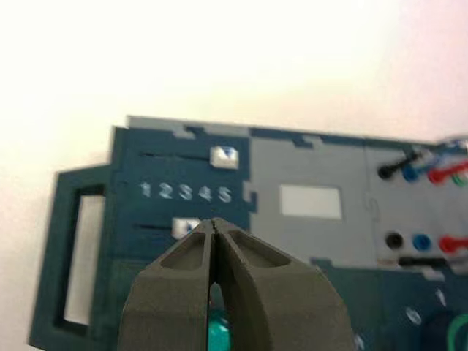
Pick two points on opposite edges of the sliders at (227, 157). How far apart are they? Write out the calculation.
Physical size ≈ 2.1 cm
Endpoints: (210, 157), (238, 157)
Size in the image = 238 - 210 = 28 px
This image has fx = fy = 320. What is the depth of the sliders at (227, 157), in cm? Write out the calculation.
Distance from the camera = focal length * physical size / size in the image = 320 * 2.1 / 28 = 24.0 cm
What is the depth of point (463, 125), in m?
0.387
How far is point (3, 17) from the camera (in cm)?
36.8
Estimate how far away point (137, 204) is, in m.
0.233
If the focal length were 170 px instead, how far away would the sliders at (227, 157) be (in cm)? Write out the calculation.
Distance from the camera = focal length * physical size / size in the image = 170 * 2.1 / 28 = 12.8 cm
